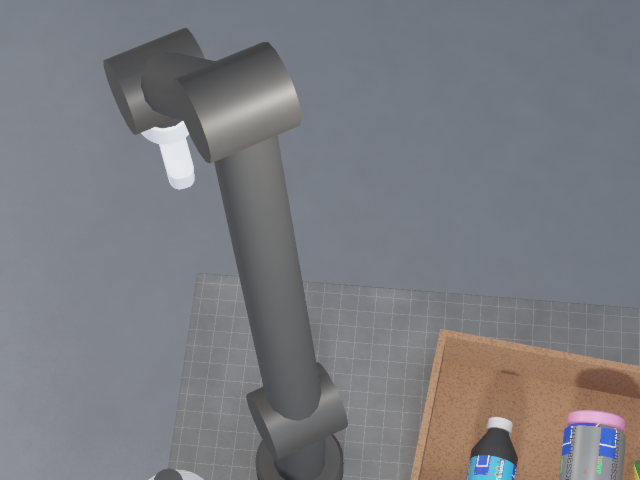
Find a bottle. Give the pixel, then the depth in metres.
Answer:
[494, 453], 1.888 metres

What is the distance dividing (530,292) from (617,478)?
0.914 m

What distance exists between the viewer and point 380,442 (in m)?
1.959

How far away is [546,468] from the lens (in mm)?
1938

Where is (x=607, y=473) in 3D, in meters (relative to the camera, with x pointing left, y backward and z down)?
(-0.331, -1.849, 0.269)

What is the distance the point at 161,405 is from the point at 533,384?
85.3 cm

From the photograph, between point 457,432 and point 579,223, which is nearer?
point 457,432

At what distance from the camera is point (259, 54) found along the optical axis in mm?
1382

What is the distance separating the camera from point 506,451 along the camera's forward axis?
189.2 cm

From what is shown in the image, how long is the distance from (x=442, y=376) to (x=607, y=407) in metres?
0.206

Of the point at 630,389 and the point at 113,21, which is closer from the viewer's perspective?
the point at 630,389

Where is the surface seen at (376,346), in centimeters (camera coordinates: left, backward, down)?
(-7.1, -202.2, 13.4)

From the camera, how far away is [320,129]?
9.570 feet

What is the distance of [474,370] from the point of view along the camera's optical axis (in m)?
2.001

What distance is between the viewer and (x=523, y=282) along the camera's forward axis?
2761mm

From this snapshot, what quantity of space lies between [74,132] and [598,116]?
954 millimetres

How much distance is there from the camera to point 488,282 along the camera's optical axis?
2.762 meters

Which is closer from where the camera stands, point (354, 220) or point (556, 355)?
point (556, 355)
